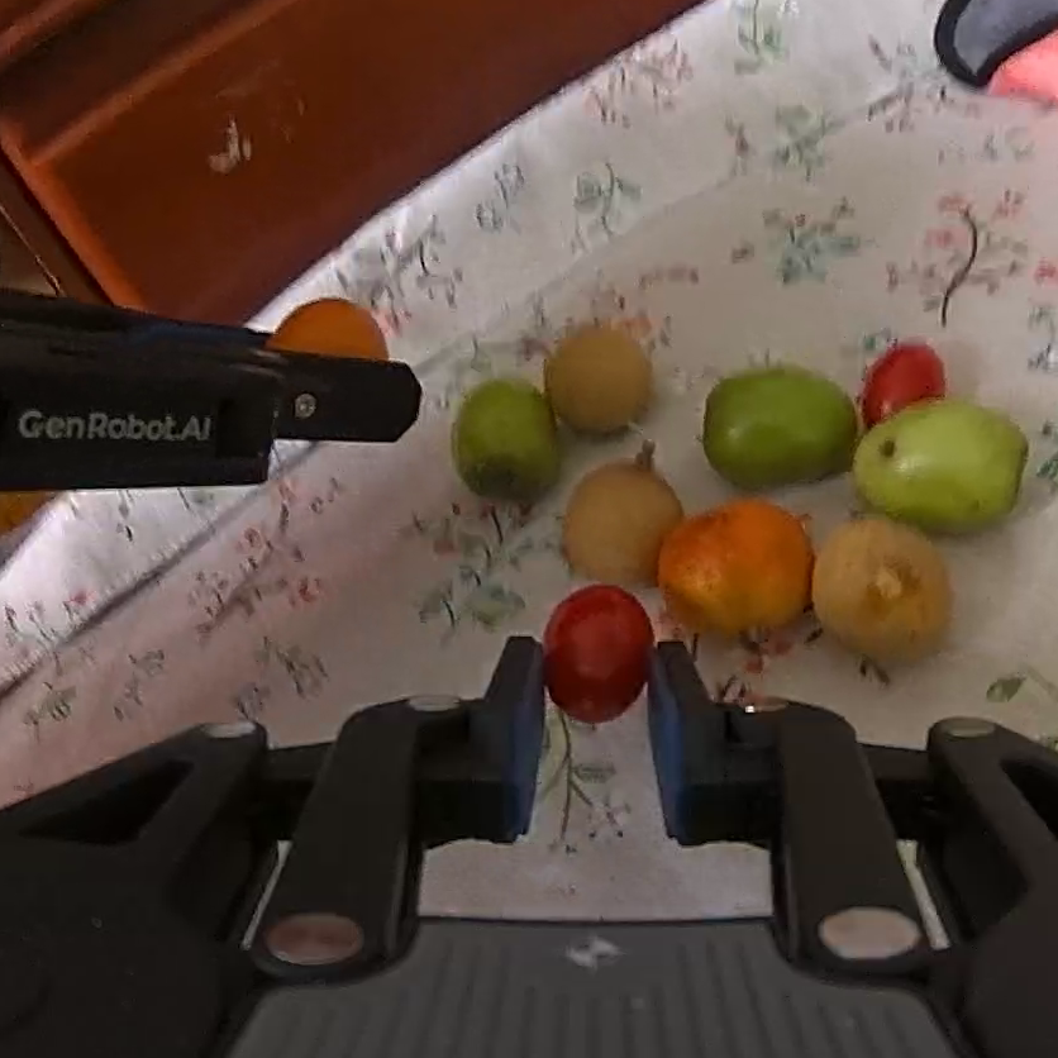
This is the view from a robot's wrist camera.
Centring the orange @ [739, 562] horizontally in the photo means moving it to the left.
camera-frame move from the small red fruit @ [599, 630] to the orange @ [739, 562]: 2.8 cm to the right, 0.4 cm up and 4.6 cm forward
